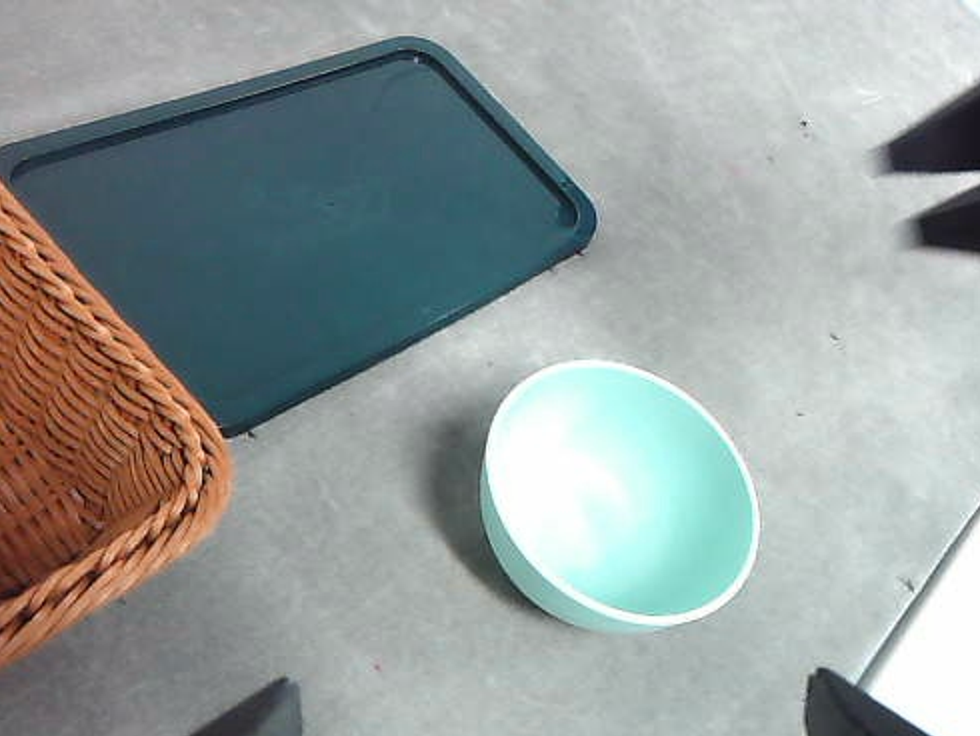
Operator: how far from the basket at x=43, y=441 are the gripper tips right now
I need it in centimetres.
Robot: 28.1 centimetres
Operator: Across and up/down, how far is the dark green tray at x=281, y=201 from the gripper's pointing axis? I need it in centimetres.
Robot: left by 13.3 centimetres, up by 4.4 centimetres
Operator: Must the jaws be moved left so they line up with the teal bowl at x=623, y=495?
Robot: no
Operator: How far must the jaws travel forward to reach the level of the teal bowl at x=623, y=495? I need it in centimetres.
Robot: 29.9 centimetres
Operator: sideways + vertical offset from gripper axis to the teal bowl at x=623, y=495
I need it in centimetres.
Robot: right by 3.0 centimetres, down by 8.7 centimetres
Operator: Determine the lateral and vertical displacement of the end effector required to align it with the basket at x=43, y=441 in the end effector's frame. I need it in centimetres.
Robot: left by 18.6 centimetres, down by 3.1 centimetres
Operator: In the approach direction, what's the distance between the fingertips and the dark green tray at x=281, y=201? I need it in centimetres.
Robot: 35.1 centimetres
